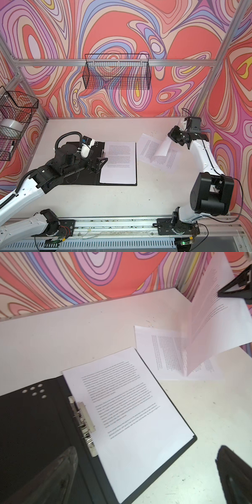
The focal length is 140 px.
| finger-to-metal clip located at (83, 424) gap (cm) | 26 |
